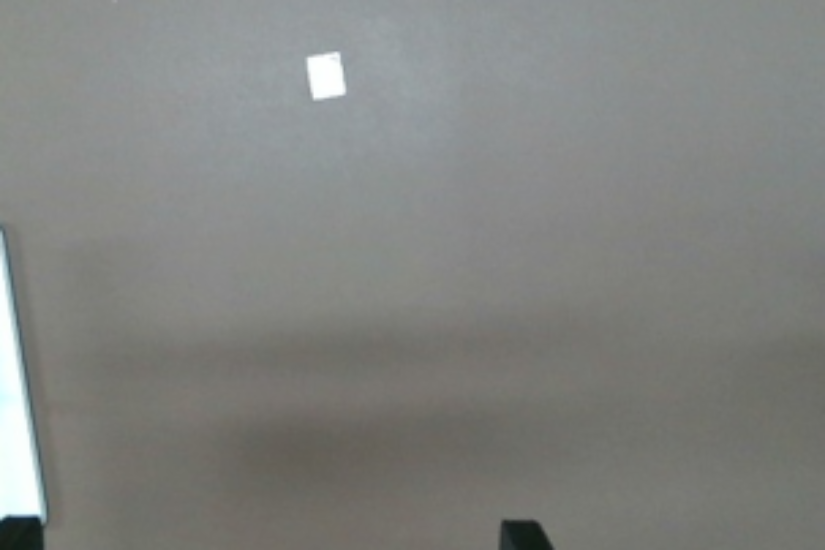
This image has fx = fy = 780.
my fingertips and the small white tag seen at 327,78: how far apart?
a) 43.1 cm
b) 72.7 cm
a) 43.1 cm
